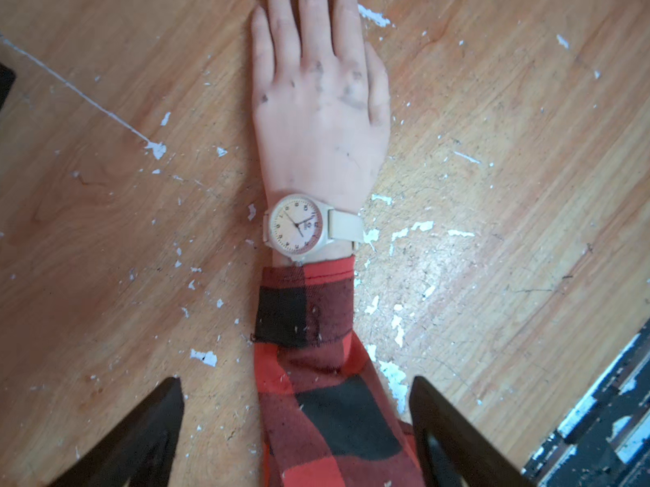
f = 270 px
how much to move the arm left or right and up or down so it lines up with the red plaid sleeve @ (336, 440)
Answer: 2.2 cm to the right and 6.4 cm down.
Work out how far the red plaid sleeve @ (336, 440) is from the camera's viewpoint.
Answer: About 14.1 cm.
Which side of the fingers is the watch @ (304, 224) on, and how far over?
Answer: 0.5 cm to the right.
How far in the gripper's pointing direction does the watch @ (304, 224) lie beyond the fingertips?
Answer: About 6.8 cm.
Homework: in the wrist camera image, how far above or below the gripper axis is the watch @ (304, 224)?
Answer: 2.8 cm up.
